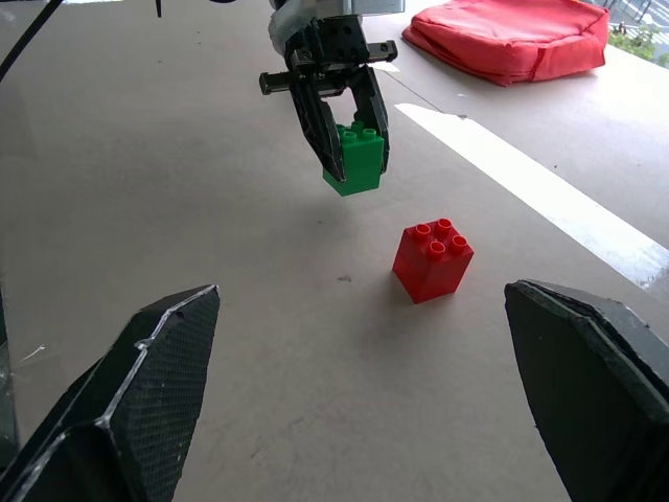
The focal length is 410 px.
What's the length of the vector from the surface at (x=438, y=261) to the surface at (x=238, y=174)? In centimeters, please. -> 17.6 centimeters
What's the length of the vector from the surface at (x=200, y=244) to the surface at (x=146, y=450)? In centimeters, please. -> 21.5 centimeters
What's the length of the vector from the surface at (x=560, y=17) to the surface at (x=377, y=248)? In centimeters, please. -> 51.7 centimeters
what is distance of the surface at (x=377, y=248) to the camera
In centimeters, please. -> 27.8 centimeters
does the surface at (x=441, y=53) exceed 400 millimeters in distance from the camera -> yep
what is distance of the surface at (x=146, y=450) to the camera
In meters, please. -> 0.064 meters
